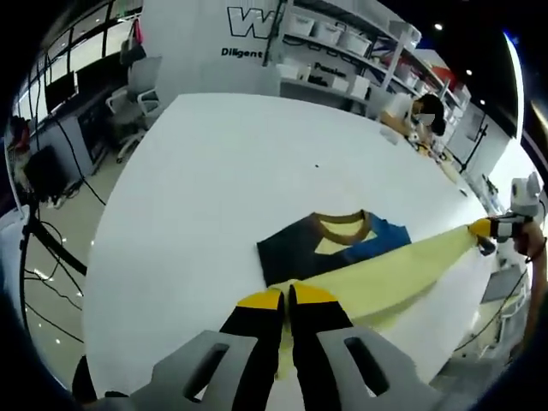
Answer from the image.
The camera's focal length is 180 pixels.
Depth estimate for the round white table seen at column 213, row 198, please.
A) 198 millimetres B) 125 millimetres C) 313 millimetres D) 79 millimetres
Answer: C)
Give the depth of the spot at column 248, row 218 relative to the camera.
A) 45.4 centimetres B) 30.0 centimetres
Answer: B)
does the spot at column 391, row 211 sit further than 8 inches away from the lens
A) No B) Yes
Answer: B)
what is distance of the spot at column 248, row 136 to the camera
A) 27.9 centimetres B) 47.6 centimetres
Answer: B)
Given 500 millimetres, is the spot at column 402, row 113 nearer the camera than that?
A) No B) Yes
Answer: A)
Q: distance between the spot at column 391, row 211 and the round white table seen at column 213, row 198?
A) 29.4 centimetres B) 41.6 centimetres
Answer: B)
